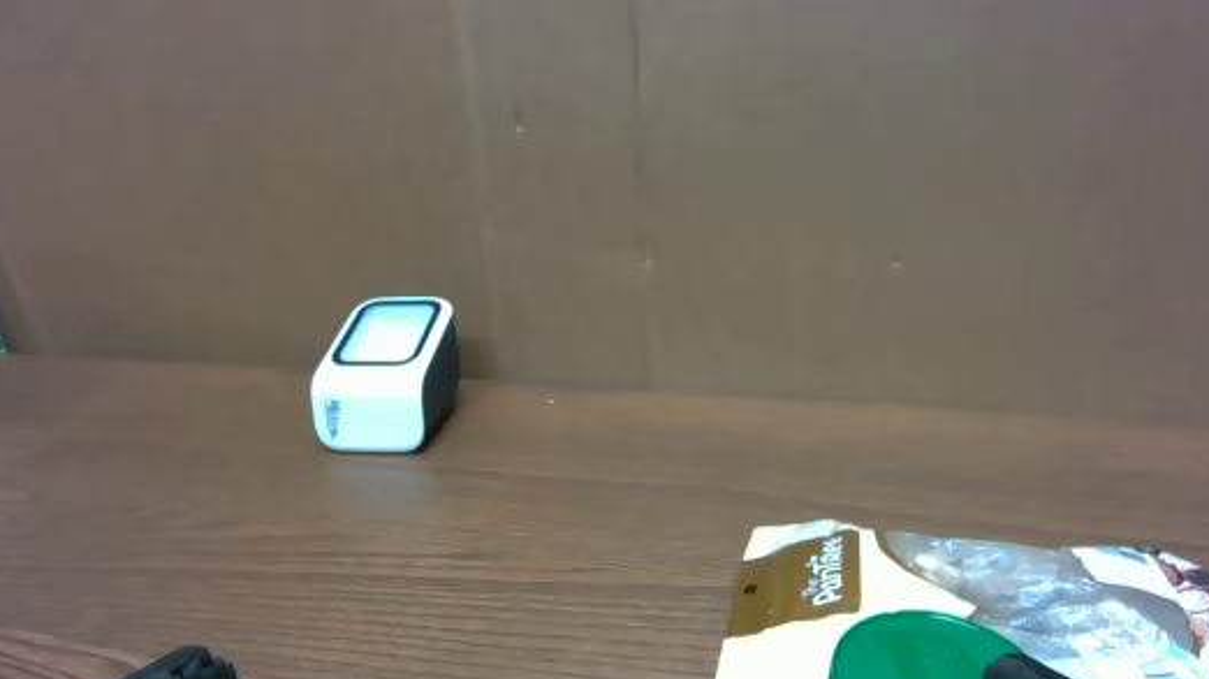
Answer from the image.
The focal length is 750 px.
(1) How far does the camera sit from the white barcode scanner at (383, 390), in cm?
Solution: 55
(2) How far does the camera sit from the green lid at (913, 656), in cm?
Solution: 24
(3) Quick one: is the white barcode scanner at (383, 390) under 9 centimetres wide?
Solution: nope
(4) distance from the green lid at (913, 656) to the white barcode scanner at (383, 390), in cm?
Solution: 42
